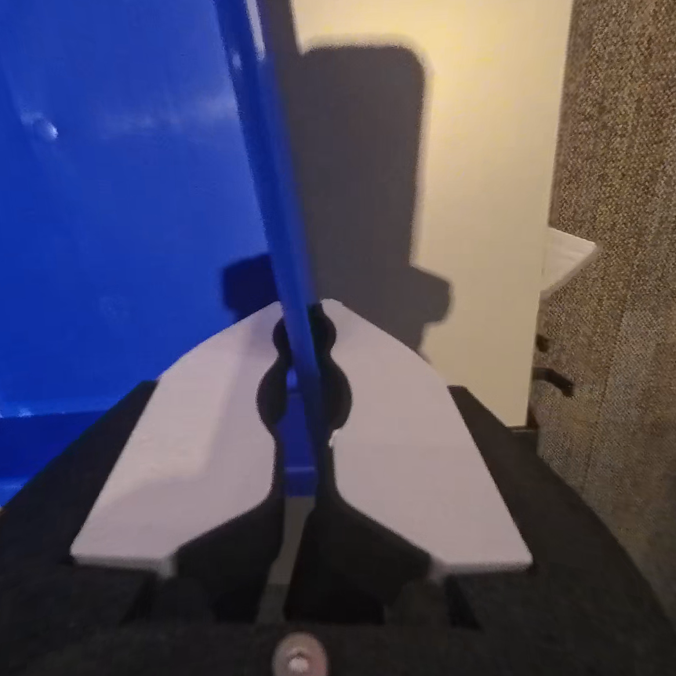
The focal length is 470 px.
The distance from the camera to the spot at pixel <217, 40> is 15 cm.
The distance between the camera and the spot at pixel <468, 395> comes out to 10 cm.
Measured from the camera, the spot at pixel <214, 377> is 9 cm away.
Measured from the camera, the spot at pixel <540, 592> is 6 cm away.
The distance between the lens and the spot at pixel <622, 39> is 77 cm.
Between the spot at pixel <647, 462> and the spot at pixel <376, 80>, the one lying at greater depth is the spot at pixel <647, 462>.
